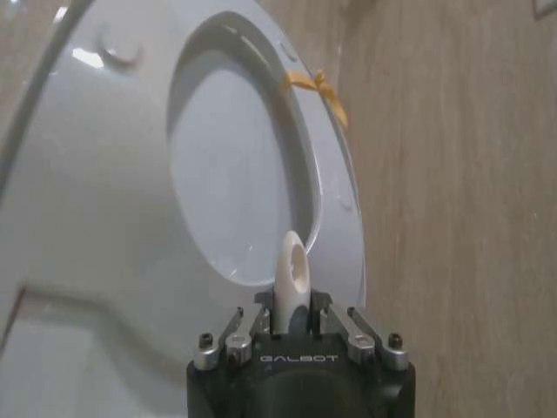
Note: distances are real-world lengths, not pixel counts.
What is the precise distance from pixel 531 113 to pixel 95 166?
0.699 meters

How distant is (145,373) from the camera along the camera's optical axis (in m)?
0.263

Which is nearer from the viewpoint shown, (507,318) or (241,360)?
(241,360)

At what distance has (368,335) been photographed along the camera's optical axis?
0.419 ft

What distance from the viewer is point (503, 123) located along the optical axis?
0.555 metres

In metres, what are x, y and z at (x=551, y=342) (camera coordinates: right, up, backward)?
(0.416, -0.147, -0.422)

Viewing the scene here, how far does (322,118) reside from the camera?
463mm

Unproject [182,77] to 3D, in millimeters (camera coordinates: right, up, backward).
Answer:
(-128, 135, -372)

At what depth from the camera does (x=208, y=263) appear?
270mm

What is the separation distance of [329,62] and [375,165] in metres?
0.383

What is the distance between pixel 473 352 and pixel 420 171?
31.6 cm

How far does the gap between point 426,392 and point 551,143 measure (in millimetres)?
405

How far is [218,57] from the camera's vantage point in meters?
0.422

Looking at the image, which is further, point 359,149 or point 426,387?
point 359,149

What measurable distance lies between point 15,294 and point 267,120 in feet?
1.130

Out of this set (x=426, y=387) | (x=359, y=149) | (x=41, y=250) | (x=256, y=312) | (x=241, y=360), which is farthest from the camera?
(x=359, y=149)

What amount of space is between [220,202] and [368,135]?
61.6cm

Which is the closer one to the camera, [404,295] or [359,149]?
[404,295]

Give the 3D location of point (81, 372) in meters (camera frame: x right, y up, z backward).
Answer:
(-0.161, -0.097, -0.229)

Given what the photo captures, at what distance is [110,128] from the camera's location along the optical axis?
23.1 cm

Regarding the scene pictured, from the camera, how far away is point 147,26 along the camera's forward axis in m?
0.288

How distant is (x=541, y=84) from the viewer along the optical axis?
1.709 ft

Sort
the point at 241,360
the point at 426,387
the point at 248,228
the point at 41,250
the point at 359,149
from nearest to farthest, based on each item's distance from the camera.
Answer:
the point at 241,360 < the point at 41,250 < the point at 248,228 < the point at 426,387 < the point at 359,149
